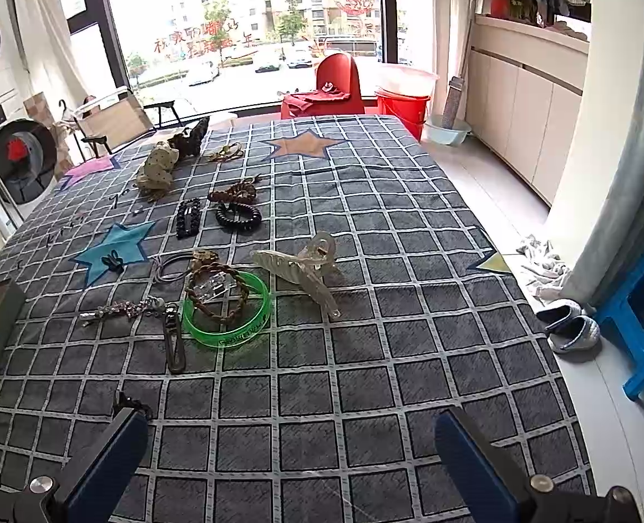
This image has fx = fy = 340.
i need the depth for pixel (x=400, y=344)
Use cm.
25.4
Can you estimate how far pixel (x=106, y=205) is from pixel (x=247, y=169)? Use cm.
23.5
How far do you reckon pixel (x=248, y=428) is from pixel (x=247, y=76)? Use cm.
228.7
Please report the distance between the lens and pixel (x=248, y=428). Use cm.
20.5
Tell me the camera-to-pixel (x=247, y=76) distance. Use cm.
199.6
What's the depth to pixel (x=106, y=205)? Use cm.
46.6
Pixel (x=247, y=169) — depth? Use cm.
49.7
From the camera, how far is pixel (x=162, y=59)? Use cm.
179.6
